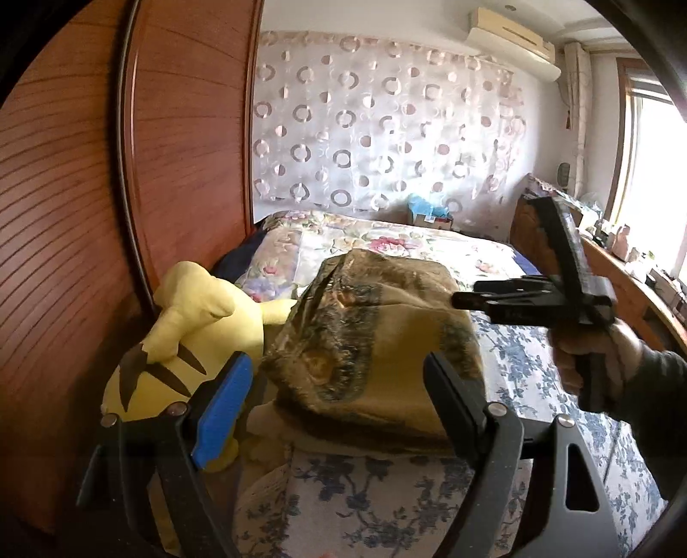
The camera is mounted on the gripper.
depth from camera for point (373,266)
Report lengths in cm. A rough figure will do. It's about 32 cm away.
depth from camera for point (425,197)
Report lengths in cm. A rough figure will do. It's about 187 cm away.
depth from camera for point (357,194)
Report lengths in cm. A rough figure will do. It's about 188 cm away.
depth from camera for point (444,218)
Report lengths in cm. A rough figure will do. It's about 174 cm away.
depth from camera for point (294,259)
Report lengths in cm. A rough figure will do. It's about 89 cm away.
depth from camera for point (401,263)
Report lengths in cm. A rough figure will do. It's about 34 cm away.
